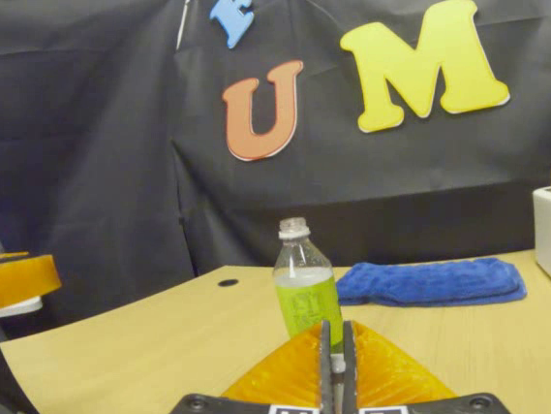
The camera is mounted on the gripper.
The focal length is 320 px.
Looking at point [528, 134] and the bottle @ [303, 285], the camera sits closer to the bottle @ [303, 285].
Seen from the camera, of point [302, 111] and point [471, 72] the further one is point [302, 111].
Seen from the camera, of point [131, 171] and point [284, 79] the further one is point [131, 171].
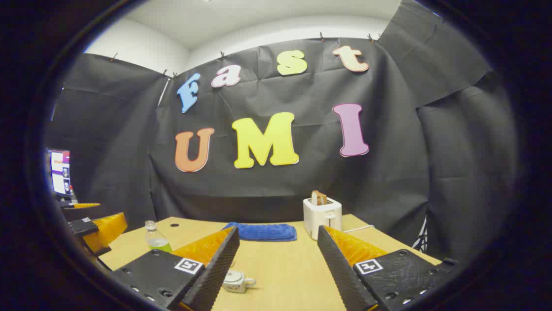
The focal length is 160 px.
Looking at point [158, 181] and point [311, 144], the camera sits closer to point [311, 144].
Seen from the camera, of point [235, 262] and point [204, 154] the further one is point [204, 154].
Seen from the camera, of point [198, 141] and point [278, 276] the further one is point [198, 141].
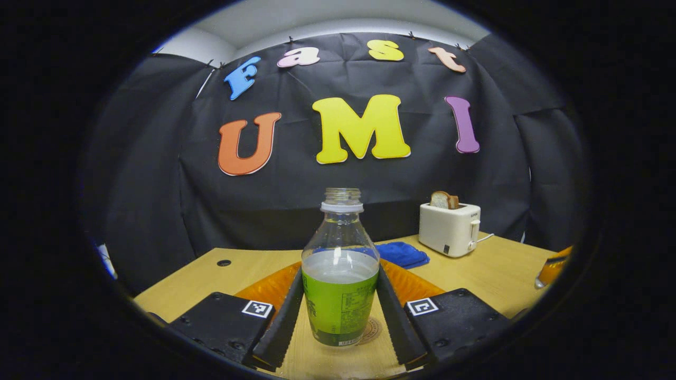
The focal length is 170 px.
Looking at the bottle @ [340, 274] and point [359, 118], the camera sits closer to the bottle @ [340, 274].
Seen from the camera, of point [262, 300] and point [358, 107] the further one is point [358, 107].
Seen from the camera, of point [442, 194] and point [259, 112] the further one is point [259, 112].
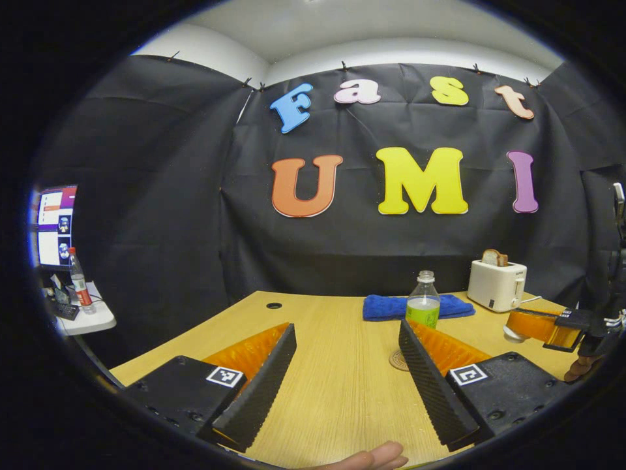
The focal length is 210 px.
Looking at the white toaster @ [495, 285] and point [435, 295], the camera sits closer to point [435, 295].
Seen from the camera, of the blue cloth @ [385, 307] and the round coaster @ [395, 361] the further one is the blue cloth.
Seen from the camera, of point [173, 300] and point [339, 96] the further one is point [339, 96].
